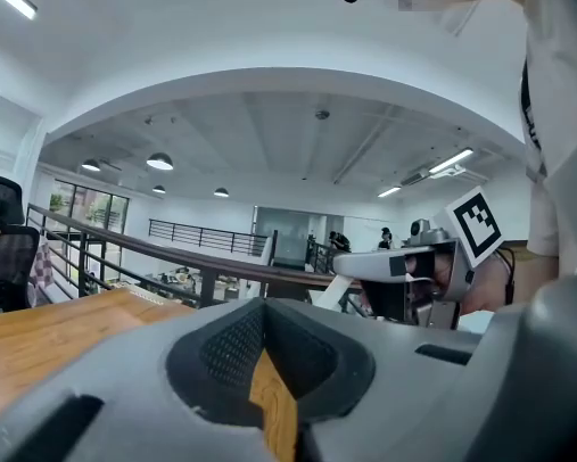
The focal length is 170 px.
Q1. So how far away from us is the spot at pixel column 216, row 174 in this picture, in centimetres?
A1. About 681.5cm.

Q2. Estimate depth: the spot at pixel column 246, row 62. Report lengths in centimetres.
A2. I'd say 81.0cm.

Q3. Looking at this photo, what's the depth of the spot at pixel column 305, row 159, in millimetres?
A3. About 5362mm.

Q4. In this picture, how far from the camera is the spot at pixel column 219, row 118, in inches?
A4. Roughly 130.8in.

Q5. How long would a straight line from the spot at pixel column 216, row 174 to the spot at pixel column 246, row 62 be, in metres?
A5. About 6.787m apart.

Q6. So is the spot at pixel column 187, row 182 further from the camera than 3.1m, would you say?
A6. yep

